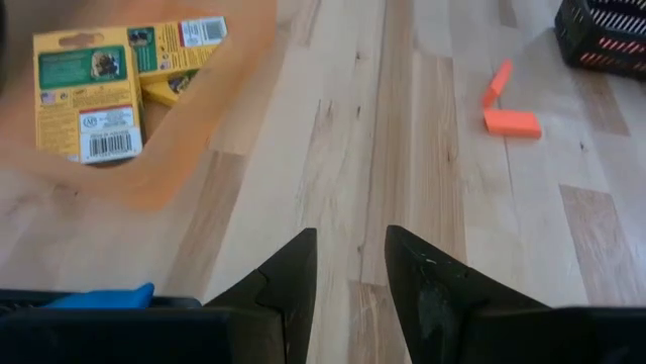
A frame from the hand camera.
can u tell if the black basket at (613, 41) is left or right of gripper
Right, I think.

Looking down the gripper's axis, how far ahead of the tips is the orange stick at (501, 79) in cm?
Estimated 25.7 centimeters.

how far left or right do the fingers have to go to be in line with the yellow crayon box at (88, 90)
(Unit: cm)
Estimate: 19.6 centimeters to the left.

What lateral offset do the fingertips have to make up to be aligned with the orange stick at (501, 79) in cm?
That's 17.1 centimeters to the right.

From the fingertips, how far forward (along the gripper axis) is the black basket at (613, 41) in cm?
26.7 centimeters from the fingertips.

would 7 centimeters of forward travel leave the gripper short of the yellow crayon box at (88, 90)
Yes or no?
yes

